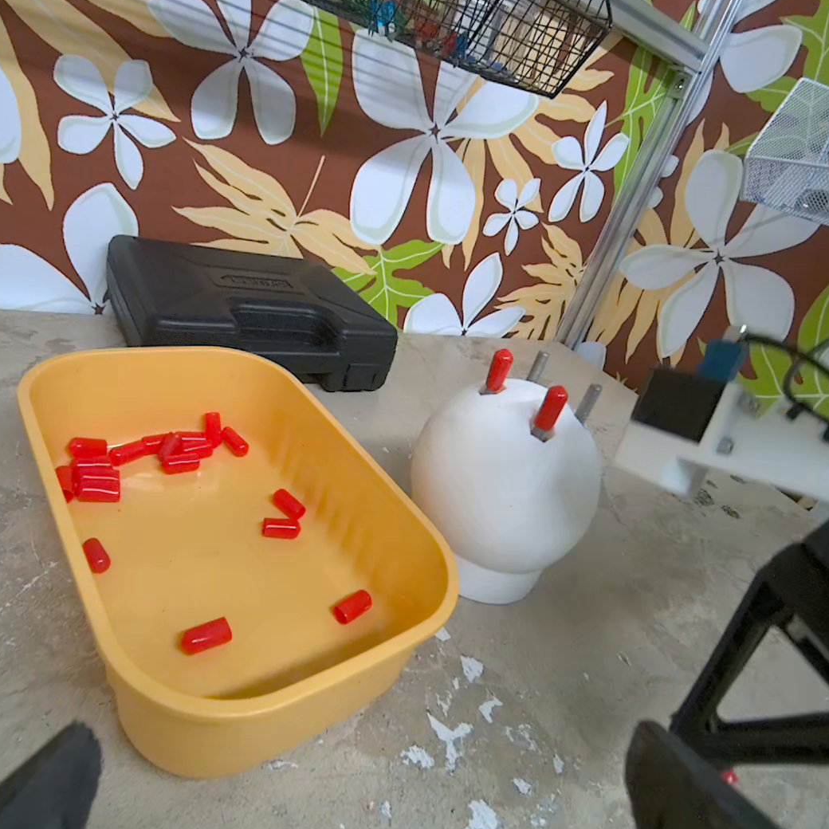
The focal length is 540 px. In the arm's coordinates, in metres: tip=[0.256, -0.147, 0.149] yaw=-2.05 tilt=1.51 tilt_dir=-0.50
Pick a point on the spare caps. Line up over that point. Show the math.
Spare caps: at (95, 479)
Spot straight below the gripper: below the image
Gap right in the image ≈ -0.132 m
Gap up in the image ≈ 0.207 m
Image right, in the arm's axes = (cos(yaw), sin(yaw)) = (cos(-2.05), sin(-2.05)) = (-0.461, -0.887)
Image up, in the arm's axes = (-sin(yaw), cos(yaw)) = (0.887, -0.461)
Move = gap right × image right + gap up × image up = -0.132 × (-0.461, -0.887) + 0.207 × (0.887, -0.461) = (0.244, 0.022) m
New position = tip + move = (0.256, -0.147) + (0.244, 0.022) = (0.500, -0.125) m
Length of the move = √(0.244² + 0.022²) = 0.245 m
Lined up already (within 0.02 m)? 0.245 ≥ 0.02, so no
